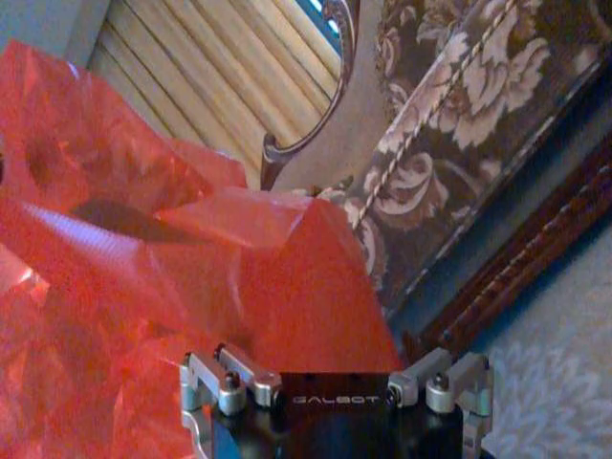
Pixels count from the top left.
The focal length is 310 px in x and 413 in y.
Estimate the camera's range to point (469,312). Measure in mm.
727
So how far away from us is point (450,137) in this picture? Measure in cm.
59.9
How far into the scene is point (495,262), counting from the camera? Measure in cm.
70.0
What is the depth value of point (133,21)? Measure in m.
2.261
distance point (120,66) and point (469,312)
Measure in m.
2.675
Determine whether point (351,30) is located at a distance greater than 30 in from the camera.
Yep
